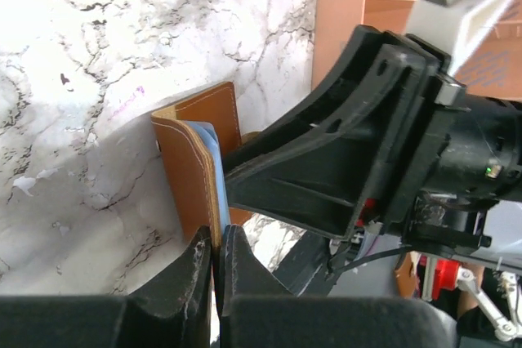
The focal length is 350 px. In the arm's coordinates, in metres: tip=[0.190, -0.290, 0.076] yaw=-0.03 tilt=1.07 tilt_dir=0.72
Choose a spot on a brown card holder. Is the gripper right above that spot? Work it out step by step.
Brown card holder: pixel (208, 106)
Spot straight below the gripper: (127, 208)
Offset right in the picture ~ 0.059 m
Offset up in the picture ~ 0.052 m
Picture right, in the arm's axes = (cos(yaw), sin(yaw)) = (cos(-0.03), sin(-0.03)) = (1.000, -0.030)
Picture up, in the arm's axes = (-sin(yaw), cos(yaw)) = (0.030, 1.000)
Move = offset right * picture right + offset up * picture up = 0.059 * (1.000, -0.030) + 0.052 * (0.030, 1.000) = (0.061, 0.050) m
Goal = tip + move = (0.190, -0.290) + (0.061, 0.050) = (0.251, -0.240) m
Length of the move = sqrt(0.061**2 + 0.050**2) = 0.079 m
Lined up (within 0.02 m)? 0.079 >= 0.02, so no
